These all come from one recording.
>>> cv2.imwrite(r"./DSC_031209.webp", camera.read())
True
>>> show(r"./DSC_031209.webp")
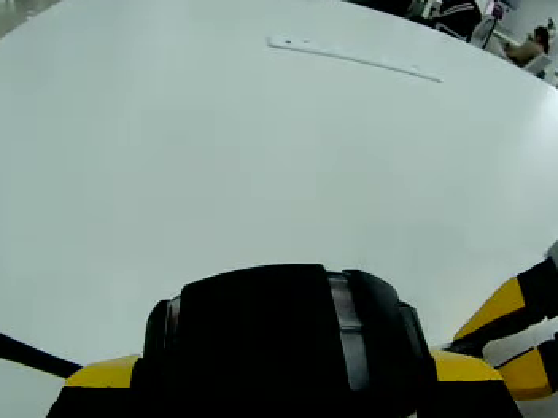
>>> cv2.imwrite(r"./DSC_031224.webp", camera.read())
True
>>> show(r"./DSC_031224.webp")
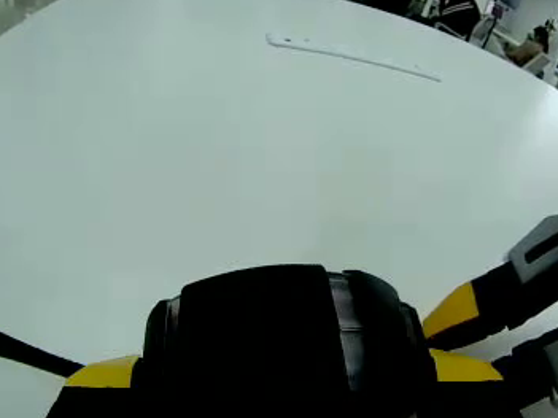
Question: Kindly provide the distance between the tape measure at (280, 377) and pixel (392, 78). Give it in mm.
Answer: Roughly 428 mm in a straight line.

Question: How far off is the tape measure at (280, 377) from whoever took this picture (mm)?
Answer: That's 65 mm.

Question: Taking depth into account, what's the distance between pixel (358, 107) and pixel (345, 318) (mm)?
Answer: Roughly 287 mm.

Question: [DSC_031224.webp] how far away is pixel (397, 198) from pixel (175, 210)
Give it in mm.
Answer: approx 155 mm

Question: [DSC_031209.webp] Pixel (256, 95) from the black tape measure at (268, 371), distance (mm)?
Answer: It comes to 279 mm.

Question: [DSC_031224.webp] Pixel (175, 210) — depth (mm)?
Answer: It's about 195 mm away.

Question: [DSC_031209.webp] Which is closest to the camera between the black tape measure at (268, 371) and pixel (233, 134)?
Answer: Closer: the black tape measure at (268, 371)

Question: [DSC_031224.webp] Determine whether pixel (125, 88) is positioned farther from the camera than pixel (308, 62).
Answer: no

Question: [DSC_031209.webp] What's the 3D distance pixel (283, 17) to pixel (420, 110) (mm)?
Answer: Around 335 mm.

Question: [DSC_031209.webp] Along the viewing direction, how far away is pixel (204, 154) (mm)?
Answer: Close to 235 mm.

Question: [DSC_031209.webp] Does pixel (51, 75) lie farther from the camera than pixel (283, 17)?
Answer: no

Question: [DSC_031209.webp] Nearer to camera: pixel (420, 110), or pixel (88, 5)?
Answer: Pixel (420, 110) is closer to the camera.

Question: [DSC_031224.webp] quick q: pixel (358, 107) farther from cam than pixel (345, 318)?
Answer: yes

